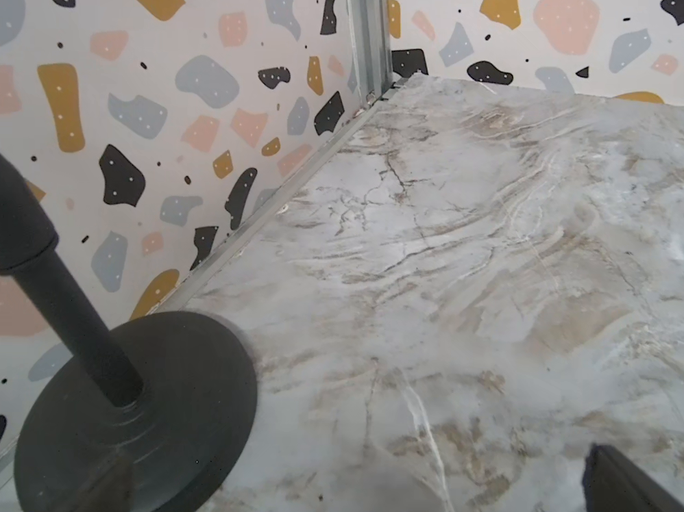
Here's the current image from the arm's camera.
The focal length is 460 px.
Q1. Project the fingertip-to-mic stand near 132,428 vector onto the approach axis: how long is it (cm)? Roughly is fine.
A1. Something like 9cm.

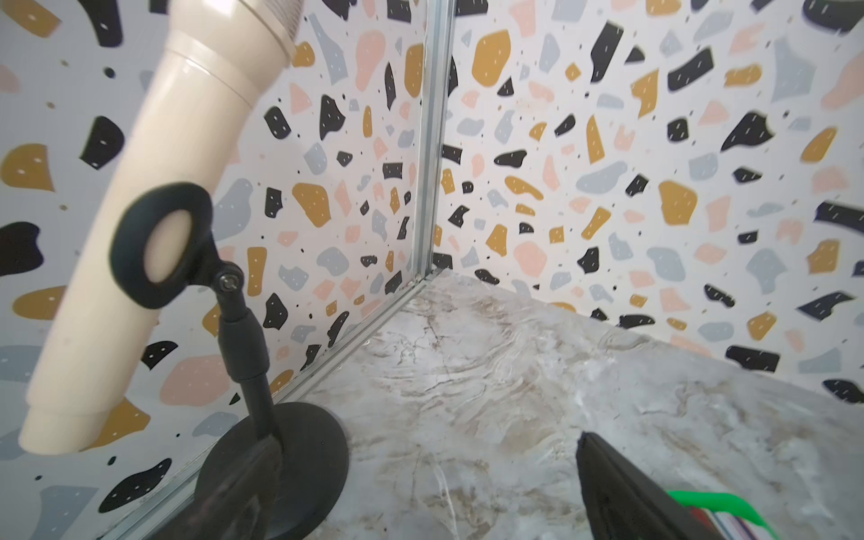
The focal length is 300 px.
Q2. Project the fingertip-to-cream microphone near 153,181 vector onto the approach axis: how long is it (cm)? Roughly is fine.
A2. Something like 7cm.

